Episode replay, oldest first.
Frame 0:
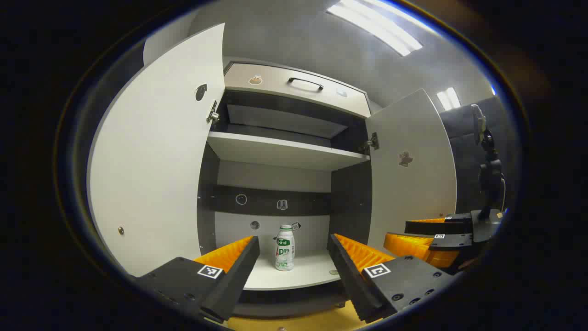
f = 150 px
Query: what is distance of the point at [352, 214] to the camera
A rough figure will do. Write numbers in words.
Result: Four hundred seventy-eight millimetres.
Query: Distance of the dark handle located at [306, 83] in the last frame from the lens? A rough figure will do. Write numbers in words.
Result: Four hundred eleven millimetres.
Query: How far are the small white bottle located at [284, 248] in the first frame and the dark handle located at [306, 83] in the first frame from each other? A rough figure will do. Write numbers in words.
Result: Five hundred ninety-six millimetres.
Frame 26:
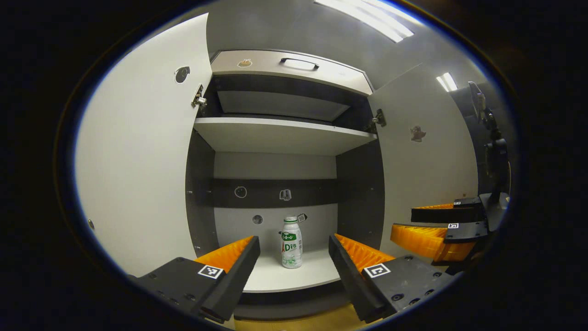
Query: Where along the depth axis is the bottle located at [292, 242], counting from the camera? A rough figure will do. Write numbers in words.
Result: Three hundred forty-seven millimetres.
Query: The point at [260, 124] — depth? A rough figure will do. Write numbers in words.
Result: Three hundred seven millimetres.
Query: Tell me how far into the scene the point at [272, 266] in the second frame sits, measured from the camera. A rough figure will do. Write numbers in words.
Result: Three hundred sixty-seven millimetres.
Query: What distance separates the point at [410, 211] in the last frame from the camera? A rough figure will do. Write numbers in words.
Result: Two hundred forty-seven millimetres.
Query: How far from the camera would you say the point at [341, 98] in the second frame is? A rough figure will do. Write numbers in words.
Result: Four hundred twenty-one millimetres.
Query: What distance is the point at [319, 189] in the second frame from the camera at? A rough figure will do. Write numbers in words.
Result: Five hundred seventy millimetres.
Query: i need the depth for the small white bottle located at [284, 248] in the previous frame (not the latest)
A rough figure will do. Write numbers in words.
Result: Three hundred eighty millimetres.
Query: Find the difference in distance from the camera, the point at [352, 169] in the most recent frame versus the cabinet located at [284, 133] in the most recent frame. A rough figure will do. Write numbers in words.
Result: One hundred thirty-eight millimetres.
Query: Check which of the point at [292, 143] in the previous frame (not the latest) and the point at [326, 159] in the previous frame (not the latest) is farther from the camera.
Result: The point at [326, 159] in the previous frame (not the latest).
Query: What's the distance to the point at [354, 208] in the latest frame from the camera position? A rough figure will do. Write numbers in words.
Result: Four hundred seventy-four millimetres.
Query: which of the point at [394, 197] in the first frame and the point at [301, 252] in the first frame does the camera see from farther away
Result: The point at [301, 252] in the first frame.
